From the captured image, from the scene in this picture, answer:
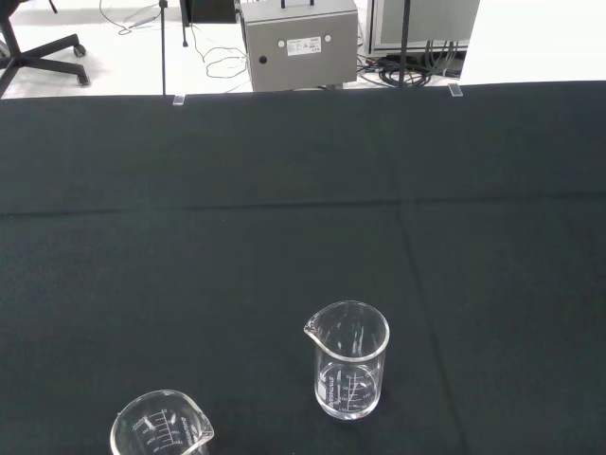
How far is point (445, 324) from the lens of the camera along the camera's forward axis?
2.093 feet

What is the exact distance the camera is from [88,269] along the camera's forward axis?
0.705 m

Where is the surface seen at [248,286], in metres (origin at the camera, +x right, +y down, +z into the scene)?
(-0.068, 0.069, 0.682)

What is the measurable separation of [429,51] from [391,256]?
175.2 centimetres

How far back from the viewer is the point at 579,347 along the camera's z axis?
615 millimetres

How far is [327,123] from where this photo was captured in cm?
96.5

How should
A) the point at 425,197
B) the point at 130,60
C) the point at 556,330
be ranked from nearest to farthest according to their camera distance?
the point at 556,330, the point at 425,197, the point at 130,60

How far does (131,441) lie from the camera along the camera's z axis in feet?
1.521

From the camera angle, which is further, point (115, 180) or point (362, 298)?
point (115, 180)

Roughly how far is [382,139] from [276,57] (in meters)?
1.170

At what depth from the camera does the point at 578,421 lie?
0.550m

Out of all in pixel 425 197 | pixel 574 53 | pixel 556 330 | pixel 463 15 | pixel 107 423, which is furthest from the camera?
pixel 463 15

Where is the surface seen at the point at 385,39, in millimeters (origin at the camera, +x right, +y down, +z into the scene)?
(305, -721, 2213)

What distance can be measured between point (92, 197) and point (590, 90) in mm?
866

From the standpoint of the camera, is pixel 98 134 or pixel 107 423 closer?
pixel 107 423

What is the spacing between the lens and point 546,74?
170.3cm

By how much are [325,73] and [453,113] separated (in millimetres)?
1137

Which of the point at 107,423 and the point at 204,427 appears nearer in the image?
the point at 204,427

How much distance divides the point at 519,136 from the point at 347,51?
1201 millimetres

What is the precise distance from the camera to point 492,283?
685 mm

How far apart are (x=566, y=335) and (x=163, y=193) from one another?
1.786 ft

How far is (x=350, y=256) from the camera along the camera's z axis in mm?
721

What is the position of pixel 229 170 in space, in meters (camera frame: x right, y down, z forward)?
(-0.114, -0.087, 0.864)
